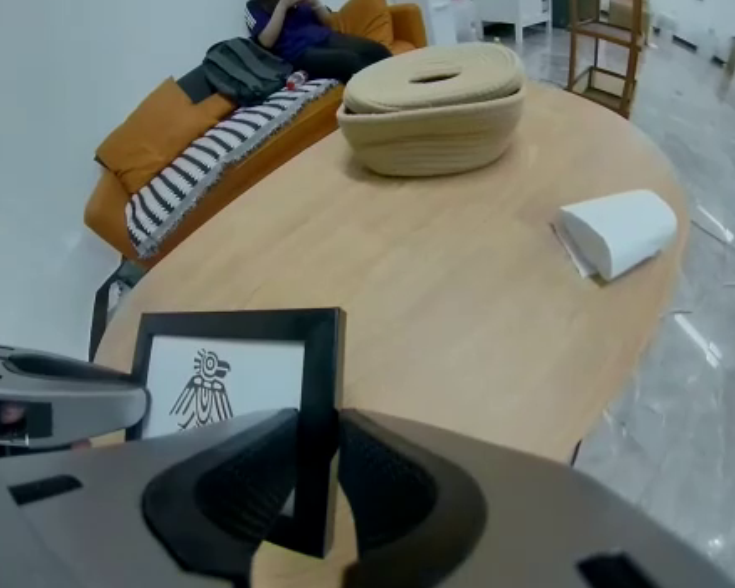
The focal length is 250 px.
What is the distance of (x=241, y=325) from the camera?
0.401ft

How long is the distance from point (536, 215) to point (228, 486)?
1.017 ft

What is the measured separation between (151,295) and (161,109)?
1.124m

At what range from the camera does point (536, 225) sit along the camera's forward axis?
0.759 ft

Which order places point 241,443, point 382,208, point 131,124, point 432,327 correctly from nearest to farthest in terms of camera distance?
point 241,443 → point 432,327 → point 382,208 → point 131,124

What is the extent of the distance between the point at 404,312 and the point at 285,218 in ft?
0.664

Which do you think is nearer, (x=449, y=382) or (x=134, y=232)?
(x=449, y=382)

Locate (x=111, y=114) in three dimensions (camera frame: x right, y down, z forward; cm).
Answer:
(-120.7, -90.6, 68.4)

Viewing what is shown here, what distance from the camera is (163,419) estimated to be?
0.373 feet

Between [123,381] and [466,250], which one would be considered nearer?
[123,381]

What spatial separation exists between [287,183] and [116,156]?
116.5 centimetres

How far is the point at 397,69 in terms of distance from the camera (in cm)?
27.2

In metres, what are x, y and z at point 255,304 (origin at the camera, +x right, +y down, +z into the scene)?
(-0.121, 0.011, 0.255)

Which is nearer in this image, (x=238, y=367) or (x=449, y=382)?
(x=238, y=367)

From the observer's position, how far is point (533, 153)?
0.913 ft

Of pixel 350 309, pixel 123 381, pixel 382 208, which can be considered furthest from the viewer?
pixel 382 208

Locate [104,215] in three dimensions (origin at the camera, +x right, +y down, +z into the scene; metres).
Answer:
(-0.887, -0.278, 0.563)

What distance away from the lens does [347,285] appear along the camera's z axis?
242 mm

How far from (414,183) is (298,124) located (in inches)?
31.98

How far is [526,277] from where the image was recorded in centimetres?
21.0

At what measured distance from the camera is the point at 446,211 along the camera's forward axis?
0.261 metres

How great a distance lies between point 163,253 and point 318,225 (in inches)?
34.26

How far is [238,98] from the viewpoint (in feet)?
2.844
